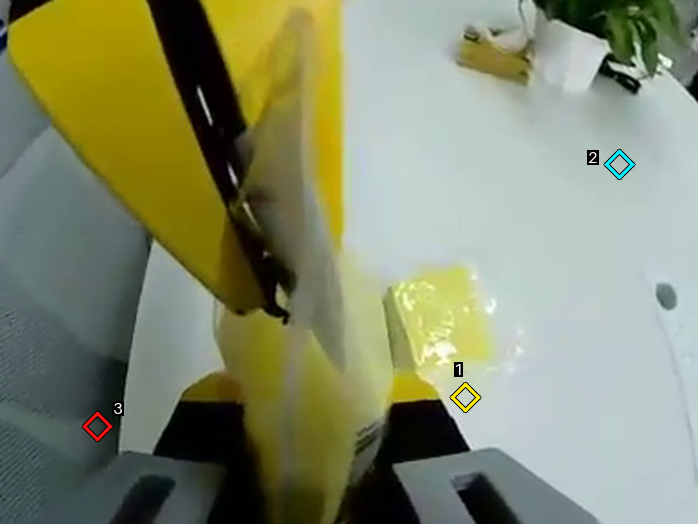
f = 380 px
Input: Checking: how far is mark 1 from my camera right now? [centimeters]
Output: It's roughly 30.5 centimetres from the lens.
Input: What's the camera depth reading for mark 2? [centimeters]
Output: That's 46.5 centimetres.
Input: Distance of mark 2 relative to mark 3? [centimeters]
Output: 75.8 centimetres or so.
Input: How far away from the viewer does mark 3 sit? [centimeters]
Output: I'd estimate 29.8 centimetres.
